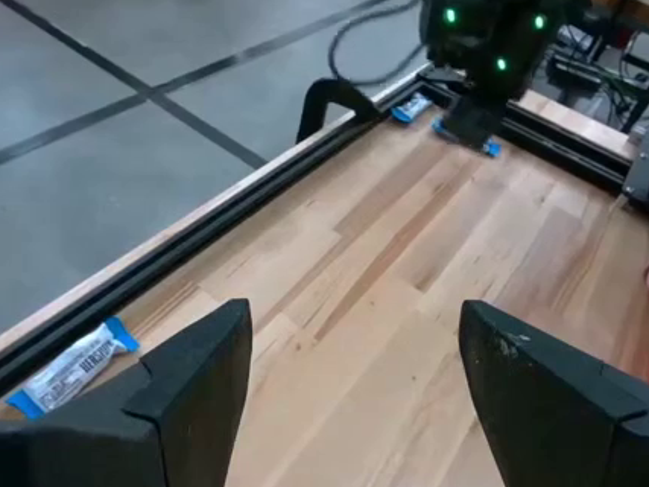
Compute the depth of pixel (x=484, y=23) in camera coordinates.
Estimated at 18.2 inches.

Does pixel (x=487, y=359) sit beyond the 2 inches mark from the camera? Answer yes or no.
Yes.

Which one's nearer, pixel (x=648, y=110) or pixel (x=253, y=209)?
It's pixel (x=253, y=209).

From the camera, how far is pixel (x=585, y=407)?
2.6 inches or so.

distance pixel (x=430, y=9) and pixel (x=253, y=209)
~10.1 inches

